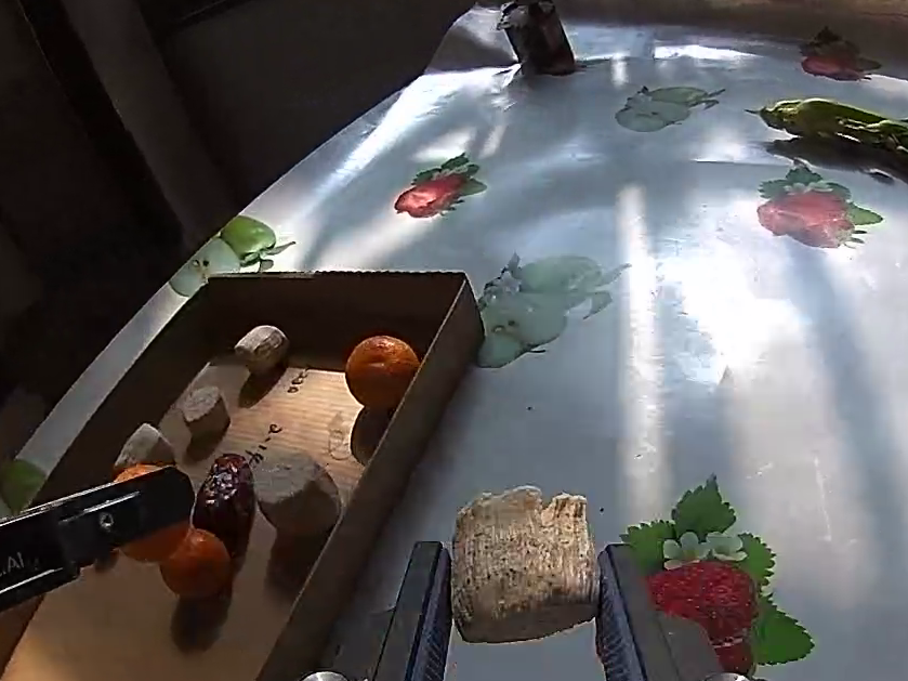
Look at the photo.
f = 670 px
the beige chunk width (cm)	2.6
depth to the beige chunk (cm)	11.5
